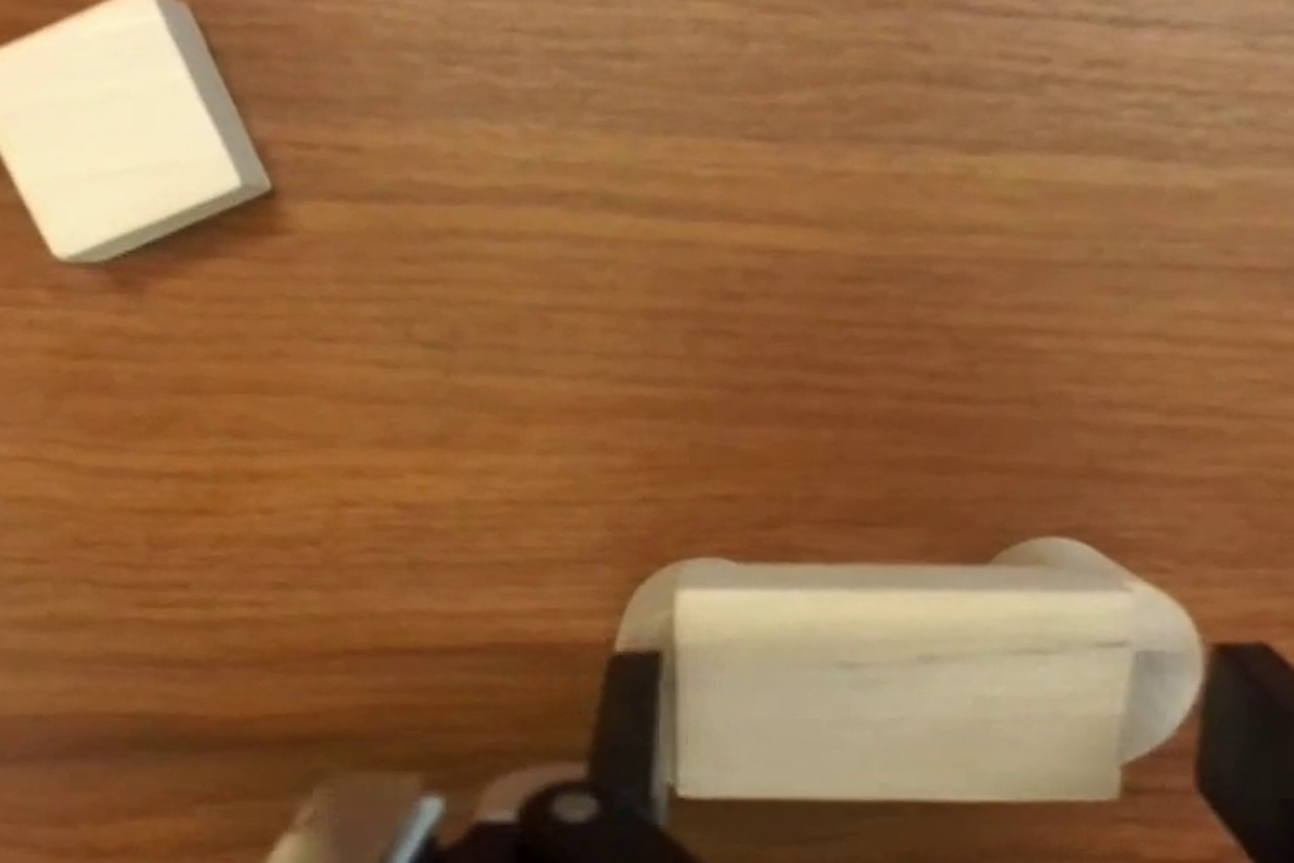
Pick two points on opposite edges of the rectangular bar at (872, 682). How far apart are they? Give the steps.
True span ≈ 5.6 cm
Edges: (674, 680), (1127, 685)
Span in the image = √((1127 − 674)² + (685 − 680)²) = 453 px
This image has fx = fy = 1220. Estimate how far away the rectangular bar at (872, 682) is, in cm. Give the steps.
Distance = focal length × true span / span in the image = 1220 × 5.6 / 453 = 15.1 cm
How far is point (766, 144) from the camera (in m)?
0.19
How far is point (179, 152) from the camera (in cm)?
17.1
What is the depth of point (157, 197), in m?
0.17
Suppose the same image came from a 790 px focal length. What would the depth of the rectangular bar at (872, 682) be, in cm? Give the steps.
Distance = focal length × true span / span in the image = 790 × 5.6 / 453 = 9.8 cm
